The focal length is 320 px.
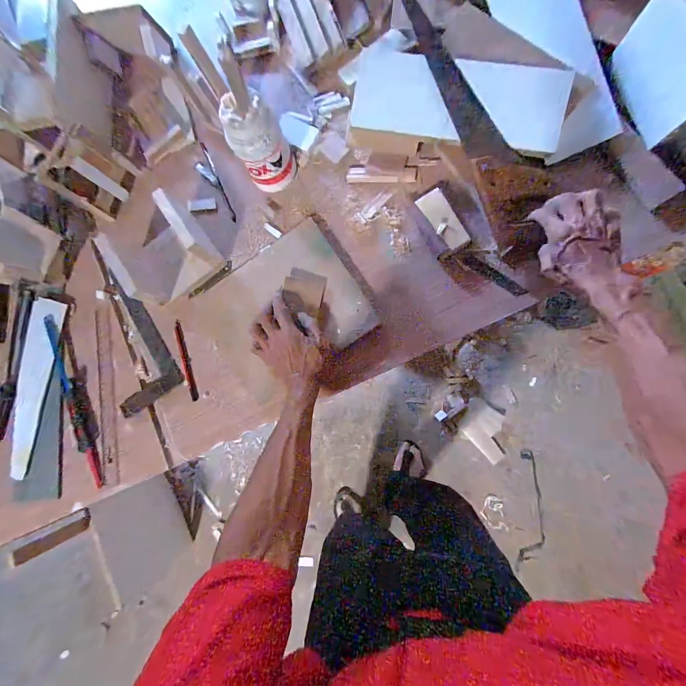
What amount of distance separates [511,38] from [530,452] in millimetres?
1142

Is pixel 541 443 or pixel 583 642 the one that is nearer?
pixel 583 642

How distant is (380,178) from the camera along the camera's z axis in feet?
1.734

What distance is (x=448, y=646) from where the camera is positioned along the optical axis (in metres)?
0.297

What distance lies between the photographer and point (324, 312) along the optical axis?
496mm

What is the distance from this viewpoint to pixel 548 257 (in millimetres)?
418

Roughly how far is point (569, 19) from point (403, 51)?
23.9cm

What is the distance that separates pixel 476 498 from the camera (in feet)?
3.776

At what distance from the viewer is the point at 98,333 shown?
22.36 inches

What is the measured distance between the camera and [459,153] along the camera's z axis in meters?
0.502

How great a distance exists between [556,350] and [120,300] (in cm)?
124.2

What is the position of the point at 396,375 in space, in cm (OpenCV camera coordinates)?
(19.7, 11.9, 119.2)

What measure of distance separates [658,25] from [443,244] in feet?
1.183

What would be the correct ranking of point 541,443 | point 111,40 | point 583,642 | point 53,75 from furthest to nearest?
point 541,443 → point 111,40 → point 53,75 → point 583,642

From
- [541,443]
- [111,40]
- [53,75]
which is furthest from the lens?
[541,443]

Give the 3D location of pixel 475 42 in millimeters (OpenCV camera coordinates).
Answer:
(205, -465, 499)

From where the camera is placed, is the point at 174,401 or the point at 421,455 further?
the point at 421,455

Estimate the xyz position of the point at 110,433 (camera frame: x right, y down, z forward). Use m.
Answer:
(-0.393, 0.154, 0.546)

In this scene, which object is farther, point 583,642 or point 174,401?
point 174,401

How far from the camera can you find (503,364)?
3.806 feet

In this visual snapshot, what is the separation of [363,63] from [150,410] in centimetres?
67.6

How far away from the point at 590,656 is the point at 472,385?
98.1 centimetres

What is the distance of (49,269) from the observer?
563mm
